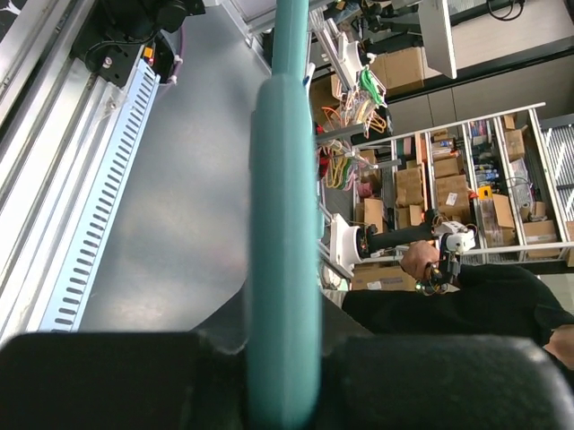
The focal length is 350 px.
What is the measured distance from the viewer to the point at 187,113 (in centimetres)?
57.9

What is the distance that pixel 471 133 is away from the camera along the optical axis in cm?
397.8

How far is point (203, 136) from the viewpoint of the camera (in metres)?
0.60

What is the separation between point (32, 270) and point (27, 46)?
0.24 m

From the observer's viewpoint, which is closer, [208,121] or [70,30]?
[70,30]

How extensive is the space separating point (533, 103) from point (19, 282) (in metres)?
4.70

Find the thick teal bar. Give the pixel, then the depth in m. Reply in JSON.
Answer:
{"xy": [282, 223], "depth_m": 0.060}

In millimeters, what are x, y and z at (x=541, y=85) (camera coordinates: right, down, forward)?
(2777, -1460, 3795)

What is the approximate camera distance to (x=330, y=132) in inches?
84.51

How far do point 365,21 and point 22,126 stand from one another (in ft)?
4.49

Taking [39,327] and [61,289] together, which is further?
[61,289]

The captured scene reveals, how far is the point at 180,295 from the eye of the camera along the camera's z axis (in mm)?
512

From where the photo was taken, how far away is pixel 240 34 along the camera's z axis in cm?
76.1

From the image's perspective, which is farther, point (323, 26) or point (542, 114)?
point (542, 114)

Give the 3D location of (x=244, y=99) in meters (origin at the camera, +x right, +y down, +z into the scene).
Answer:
(-0.093, -0.251, 0.739)

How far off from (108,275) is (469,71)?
5.00m

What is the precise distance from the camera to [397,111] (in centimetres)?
450.9

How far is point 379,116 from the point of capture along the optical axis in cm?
337.2
